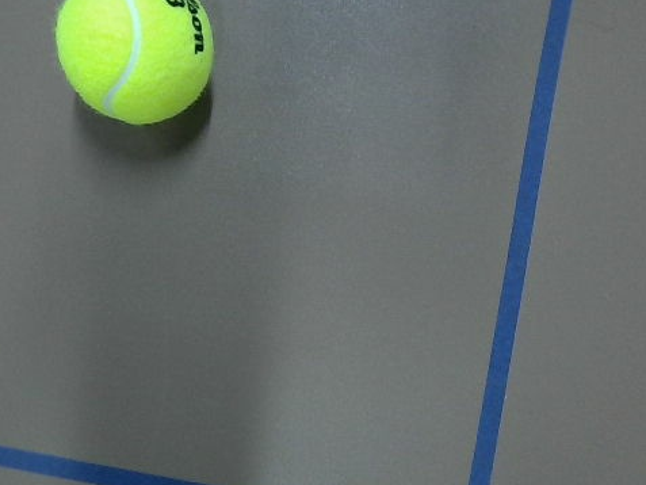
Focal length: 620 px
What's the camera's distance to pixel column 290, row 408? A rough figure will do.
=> Estimated at 31 cm.
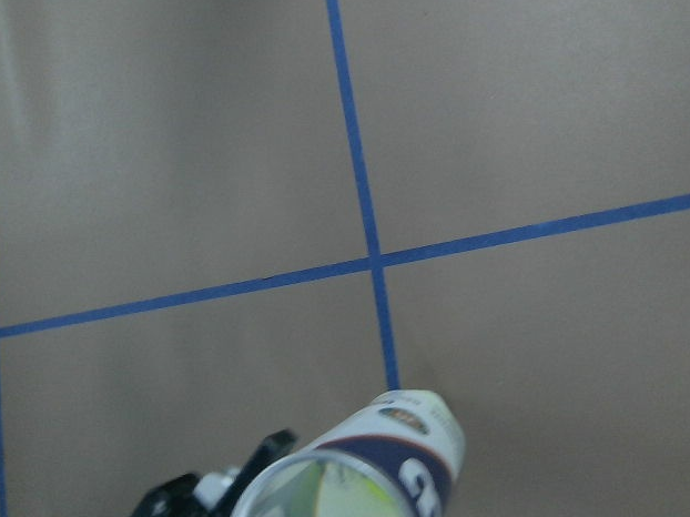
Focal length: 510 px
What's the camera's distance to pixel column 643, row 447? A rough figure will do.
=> Estimated at 34 cm.
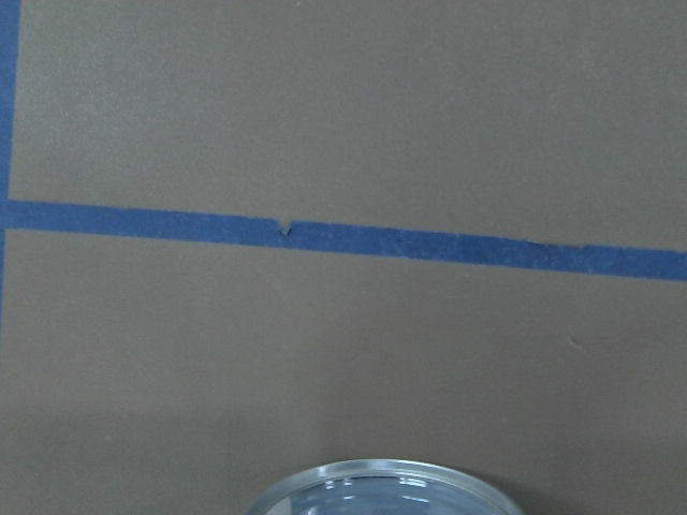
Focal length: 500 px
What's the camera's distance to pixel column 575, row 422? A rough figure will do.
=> Estimated at 17 cm.
